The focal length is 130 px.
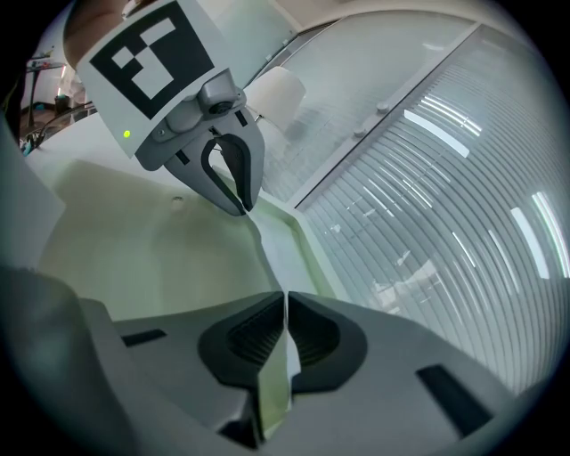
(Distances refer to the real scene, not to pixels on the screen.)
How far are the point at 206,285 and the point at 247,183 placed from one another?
123 millimetres

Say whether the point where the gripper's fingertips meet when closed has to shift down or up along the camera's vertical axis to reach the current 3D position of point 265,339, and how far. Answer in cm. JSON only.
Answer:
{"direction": "down", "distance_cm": 2.4}

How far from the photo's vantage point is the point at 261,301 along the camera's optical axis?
8.5 cm

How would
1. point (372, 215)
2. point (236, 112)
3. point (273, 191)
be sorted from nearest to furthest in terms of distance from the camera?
point (236, 112) < point (372, 215) < point (273, 191)

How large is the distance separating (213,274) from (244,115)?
0.167 meters

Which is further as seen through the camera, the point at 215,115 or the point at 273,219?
the point at 273,219

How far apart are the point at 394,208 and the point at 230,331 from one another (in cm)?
28.9

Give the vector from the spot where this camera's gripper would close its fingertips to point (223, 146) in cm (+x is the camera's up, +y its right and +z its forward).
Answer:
(14.2, -6.1, 2.3)

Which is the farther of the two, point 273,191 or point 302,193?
point 273,191

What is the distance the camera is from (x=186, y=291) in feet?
0.389

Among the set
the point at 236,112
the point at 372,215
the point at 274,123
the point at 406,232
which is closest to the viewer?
the point at 236,112

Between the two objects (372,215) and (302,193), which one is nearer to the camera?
(372,215)

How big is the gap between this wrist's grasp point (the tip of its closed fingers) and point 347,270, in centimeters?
20.0

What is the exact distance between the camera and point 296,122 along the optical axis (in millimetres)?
411

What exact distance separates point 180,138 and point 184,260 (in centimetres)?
12.7

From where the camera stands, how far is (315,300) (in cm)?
8.6

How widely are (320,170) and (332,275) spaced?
22.8cm

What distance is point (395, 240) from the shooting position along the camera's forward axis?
7.91 inches

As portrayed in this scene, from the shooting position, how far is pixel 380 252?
0.216 meters

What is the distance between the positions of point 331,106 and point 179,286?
1.784ft

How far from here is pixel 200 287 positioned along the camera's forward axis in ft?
0.419

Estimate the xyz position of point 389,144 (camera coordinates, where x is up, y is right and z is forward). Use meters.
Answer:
(0.174, 0.222, 0.216)

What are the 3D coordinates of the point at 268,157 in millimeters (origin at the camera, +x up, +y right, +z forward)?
(269, -63, 485)

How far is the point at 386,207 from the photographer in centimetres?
21.9

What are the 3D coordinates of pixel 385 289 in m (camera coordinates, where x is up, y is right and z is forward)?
(-0.115, 0.182, 0.197)

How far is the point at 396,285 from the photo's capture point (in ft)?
0.610

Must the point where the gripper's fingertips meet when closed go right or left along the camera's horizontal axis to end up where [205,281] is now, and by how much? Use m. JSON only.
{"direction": "left", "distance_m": 0.083}
